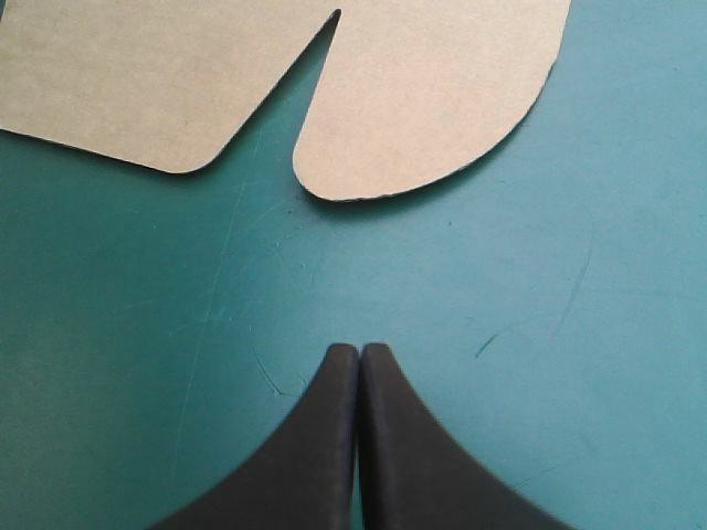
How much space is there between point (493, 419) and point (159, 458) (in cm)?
12.0

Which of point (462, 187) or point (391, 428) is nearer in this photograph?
point (391, 428)

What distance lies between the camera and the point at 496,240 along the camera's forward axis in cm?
21.5

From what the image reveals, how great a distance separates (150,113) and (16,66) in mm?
75

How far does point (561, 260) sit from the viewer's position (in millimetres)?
210

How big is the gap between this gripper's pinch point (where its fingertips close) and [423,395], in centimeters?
8.3

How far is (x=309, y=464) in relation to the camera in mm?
74

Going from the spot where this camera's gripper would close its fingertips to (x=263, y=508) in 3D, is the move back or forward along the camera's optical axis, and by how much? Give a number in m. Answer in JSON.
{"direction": "back", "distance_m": 0.060}

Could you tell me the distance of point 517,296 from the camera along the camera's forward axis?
20.7 cm

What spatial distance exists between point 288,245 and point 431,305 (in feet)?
0.202

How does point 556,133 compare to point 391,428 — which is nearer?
point 391,428

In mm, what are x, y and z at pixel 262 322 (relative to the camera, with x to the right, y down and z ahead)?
(-35, 32, 212)

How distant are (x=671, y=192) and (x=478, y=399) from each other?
111 millimetres

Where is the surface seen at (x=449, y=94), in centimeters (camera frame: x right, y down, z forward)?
(4.1, -6.2, 23.5)

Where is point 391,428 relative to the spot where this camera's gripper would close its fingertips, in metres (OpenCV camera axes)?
(0.005, -0.003, -0.039)

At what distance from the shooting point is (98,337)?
215 mm

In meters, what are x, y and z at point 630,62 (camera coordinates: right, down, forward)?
(0.119, -0.076, 0.236)

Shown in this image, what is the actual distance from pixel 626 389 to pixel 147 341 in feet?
0.581

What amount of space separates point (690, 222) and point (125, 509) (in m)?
0.234

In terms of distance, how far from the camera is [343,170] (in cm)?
22.6

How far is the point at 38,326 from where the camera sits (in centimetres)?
21.9

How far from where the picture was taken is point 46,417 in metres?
0.207

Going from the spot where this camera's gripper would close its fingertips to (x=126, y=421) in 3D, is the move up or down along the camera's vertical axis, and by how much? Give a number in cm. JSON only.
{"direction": "down", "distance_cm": 3.5}

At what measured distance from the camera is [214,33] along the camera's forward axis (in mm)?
257
